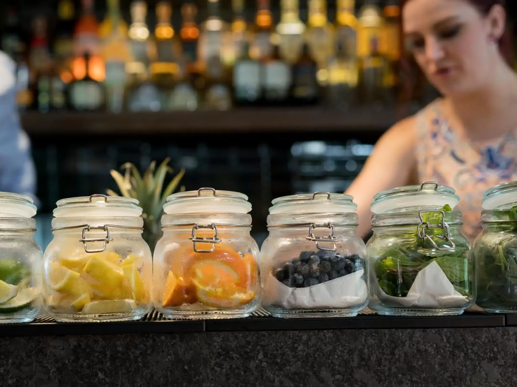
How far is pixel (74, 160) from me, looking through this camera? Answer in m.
Roughly 2.604 metres from the viewpoint.
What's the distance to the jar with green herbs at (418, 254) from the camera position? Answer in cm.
Looks like 109.2 centimetres.
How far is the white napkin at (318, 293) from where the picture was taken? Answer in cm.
Depth: 109.3 centimetres.
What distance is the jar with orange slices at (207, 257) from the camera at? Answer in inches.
Depth: 43.2 inches.
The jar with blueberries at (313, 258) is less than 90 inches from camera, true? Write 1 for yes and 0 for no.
1
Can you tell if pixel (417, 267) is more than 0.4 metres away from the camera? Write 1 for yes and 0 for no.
1
